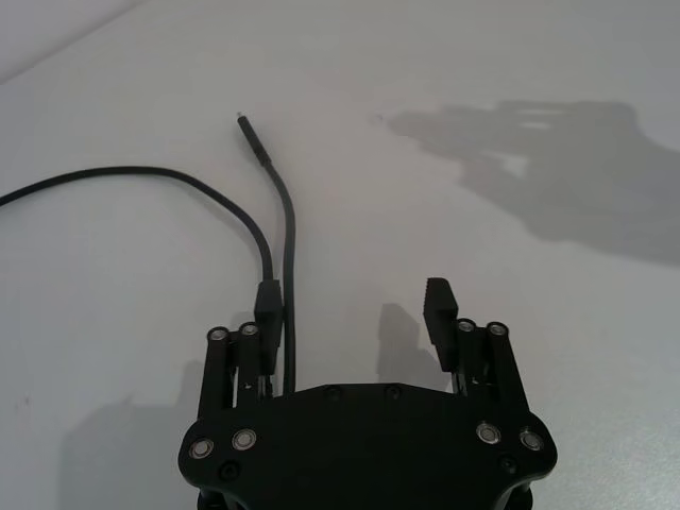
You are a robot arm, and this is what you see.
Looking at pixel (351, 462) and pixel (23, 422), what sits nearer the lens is pixel (351, 462).
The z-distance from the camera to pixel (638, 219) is 20.0 centimetres.
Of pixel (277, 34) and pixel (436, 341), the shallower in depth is pixel (436, 341).
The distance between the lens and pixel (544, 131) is 23.9 centimetres.
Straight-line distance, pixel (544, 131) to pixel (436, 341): 15.9 centimetres.
